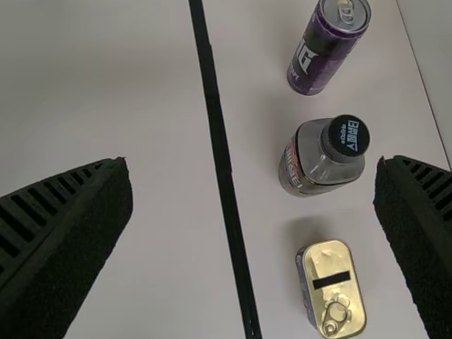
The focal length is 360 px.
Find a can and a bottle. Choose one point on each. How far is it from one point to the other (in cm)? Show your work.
Can: at (342, 14), depth ≈ 35.6 cm
Bottle: at (321, 160), depth ≈ 32.6 cm
Gap in the image plane ≈ 14.6 cm
Depth gap = 35.6 - 32.6 = 3.0 cm
Total distance = sqrt(gap in the image plane^2 + depth gap^2) = sqrt(14.6^2 + 3.0^2) = 14.9 cm
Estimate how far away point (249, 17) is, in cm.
51.1
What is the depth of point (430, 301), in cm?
7.5
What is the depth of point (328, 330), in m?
0.369
